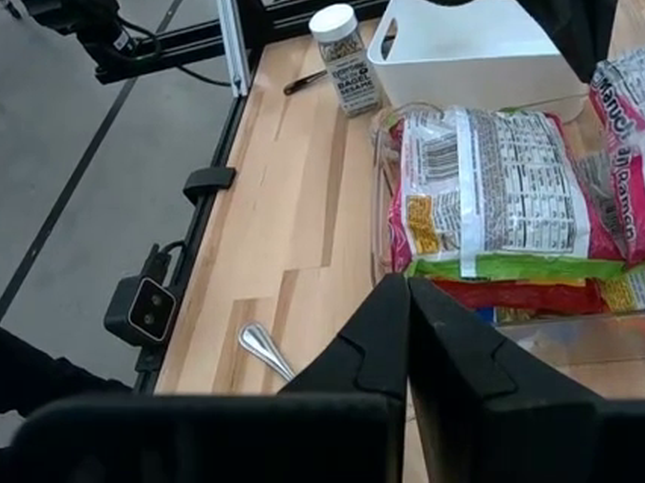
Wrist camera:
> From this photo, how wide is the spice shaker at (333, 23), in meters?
0.040 meters
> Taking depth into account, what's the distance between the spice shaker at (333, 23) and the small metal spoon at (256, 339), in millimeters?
I get 281 millimeters.
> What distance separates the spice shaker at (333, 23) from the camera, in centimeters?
Depth: 43.8 centimeters.
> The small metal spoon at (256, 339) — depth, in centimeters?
39.7 centimeters from the camera.
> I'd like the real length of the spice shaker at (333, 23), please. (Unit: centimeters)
That's around 11.3 centimeters.
